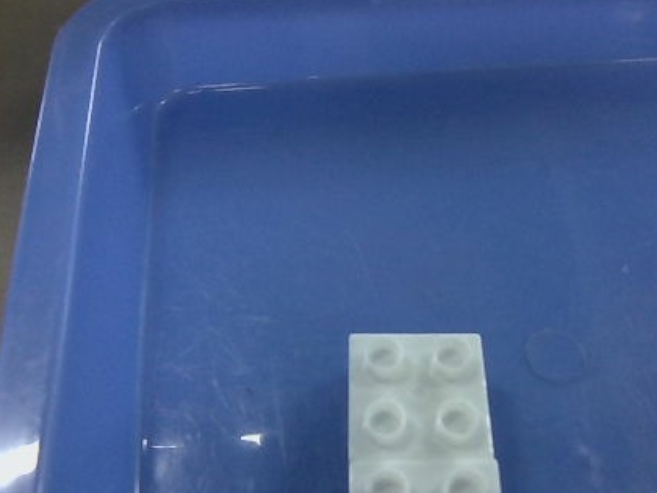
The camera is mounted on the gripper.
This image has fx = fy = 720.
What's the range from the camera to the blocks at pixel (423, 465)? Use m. 0.151 m
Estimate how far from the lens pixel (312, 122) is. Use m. 0.246 m
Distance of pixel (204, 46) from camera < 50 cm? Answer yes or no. yes
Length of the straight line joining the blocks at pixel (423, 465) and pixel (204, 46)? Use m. 0.160 m
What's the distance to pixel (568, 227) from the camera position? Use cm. 21.6 cm
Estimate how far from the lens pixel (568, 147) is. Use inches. 9.3 in
